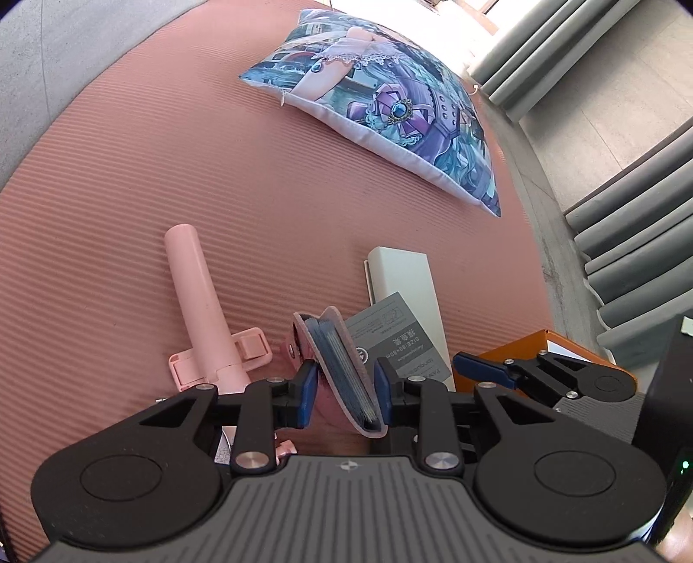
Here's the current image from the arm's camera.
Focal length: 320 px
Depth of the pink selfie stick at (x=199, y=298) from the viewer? From where the picture was taken, the pink selfie stick at (x=199, y=298) is about 20.1 centimeters away.
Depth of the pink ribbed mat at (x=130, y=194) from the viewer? From where the picture was taken, the pink ribbed mat at (x=130, y=194) is about 23.4 centimeters away.
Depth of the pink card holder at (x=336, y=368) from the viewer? From where the picture was taken, the pink card holder at (x=336, y=368) is about 13.8 centimeters away.
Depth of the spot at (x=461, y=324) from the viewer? From where the picture was taken, the spot at (x=461, y=324) is about 34.9 centimeters away.
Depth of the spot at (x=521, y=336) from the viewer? From where the picture was taken, the spot at (x=521, y=336) is about 39.9 centimeters away.
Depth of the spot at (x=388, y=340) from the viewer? From where the picture was taken, the spot at (x=388, y=340) is about 24.8 centimeters away.
